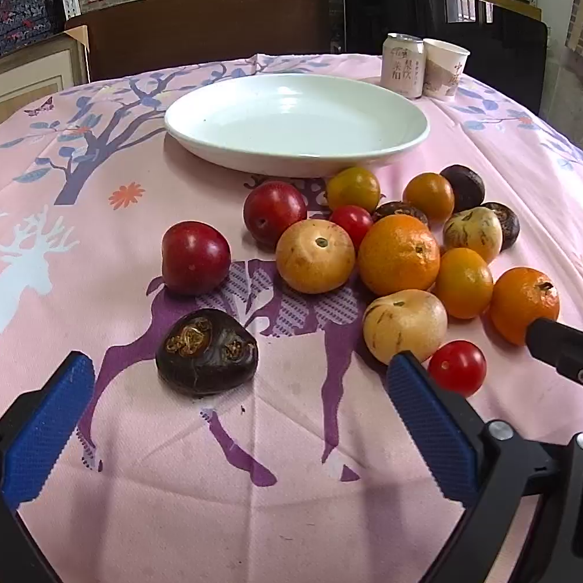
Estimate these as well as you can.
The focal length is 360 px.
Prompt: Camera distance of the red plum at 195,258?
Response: 18.6cm.

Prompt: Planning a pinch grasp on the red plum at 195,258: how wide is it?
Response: 3.7cm.

